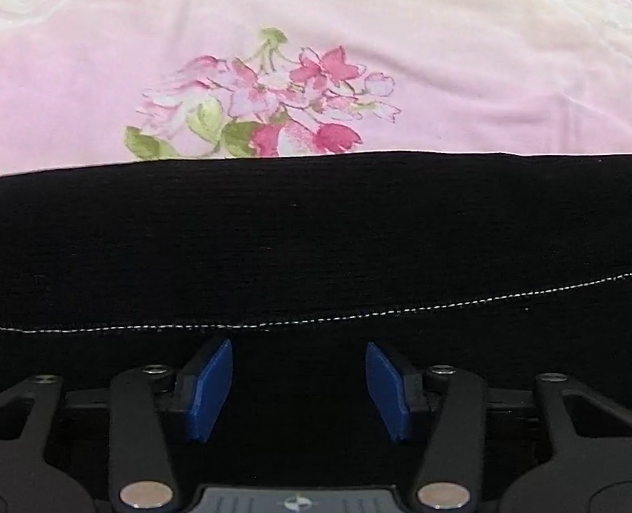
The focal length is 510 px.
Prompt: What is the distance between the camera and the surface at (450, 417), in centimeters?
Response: 8.5 centimeters

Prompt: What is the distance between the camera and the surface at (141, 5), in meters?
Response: 0.242 meters

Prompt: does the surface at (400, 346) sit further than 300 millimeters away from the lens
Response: No

